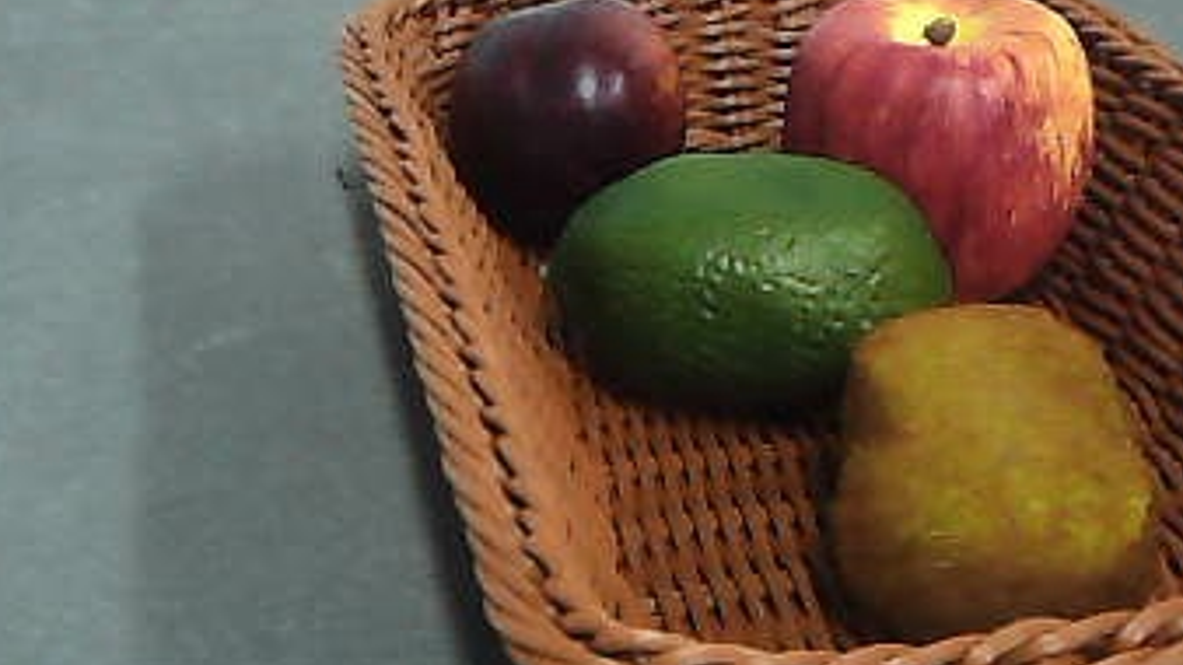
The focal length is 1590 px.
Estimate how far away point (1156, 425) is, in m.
0.34
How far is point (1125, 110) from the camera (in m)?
0.38
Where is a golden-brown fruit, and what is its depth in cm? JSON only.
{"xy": [992, 467], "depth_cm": 26.0}
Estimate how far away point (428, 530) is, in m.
0.34
